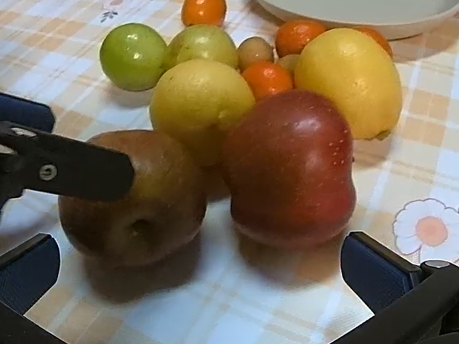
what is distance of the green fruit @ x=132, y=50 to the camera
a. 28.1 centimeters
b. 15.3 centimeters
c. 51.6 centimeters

a

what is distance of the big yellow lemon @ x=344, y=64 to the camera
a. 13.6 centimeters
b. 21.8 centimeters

b

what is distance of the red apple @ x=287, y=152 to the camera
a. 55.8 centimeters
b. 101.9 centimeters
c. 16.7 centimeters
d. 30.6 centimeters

c

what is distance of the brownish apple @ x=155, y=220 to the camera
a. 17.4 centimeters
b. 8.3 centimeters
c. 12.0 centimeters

a

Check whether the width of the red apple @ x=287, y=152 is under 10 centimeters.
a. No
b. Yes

b

